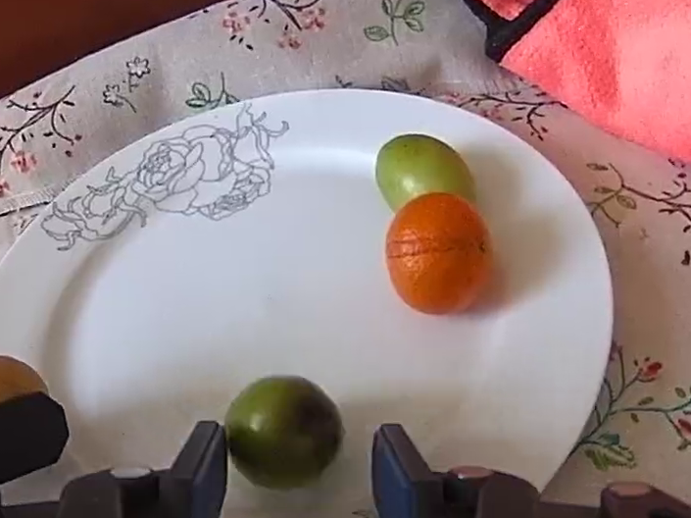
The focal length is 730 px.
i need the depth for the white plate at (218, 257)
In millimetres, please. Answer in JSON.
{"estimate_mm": 246}
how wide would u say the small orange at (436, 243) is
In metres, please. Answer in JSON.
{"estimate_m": 0.028}
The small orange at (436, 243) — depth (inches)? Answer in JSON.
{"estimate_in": 7.4}
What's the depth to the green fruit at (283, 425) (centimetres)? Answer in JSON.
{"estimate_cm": 14.2}
